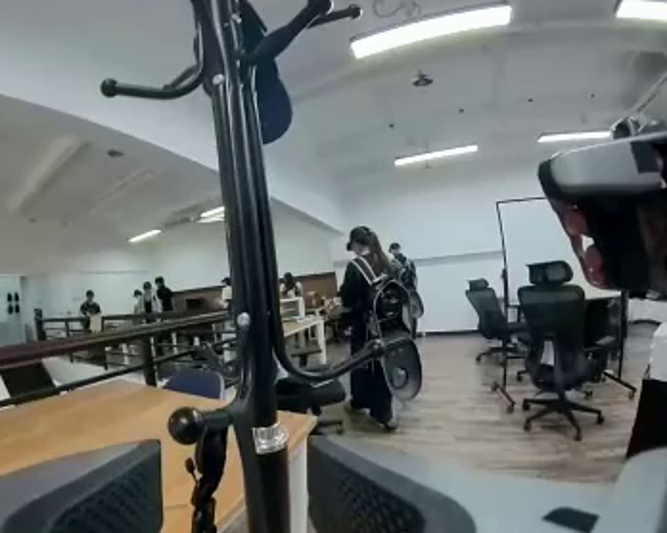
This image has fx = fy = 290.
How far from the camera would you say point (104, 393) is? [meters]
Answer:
0.84 meters
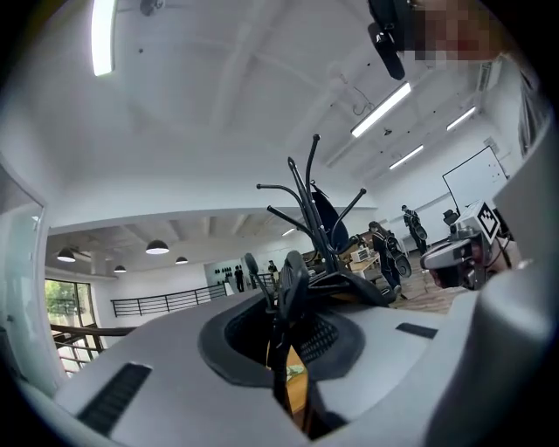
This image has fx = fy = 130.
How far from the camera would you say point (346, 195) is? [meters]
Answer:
3.20 meters
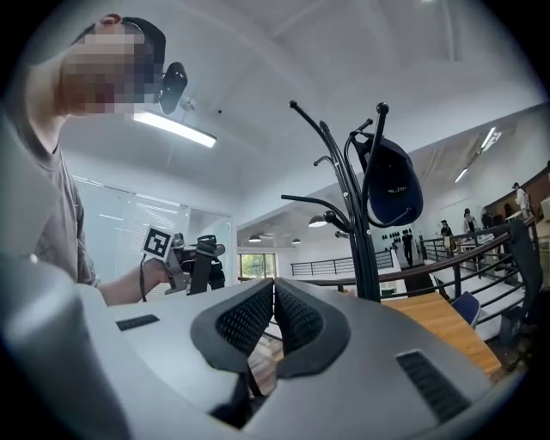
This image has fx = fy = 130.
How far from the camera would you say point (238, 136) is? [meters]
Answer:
2.30 meters
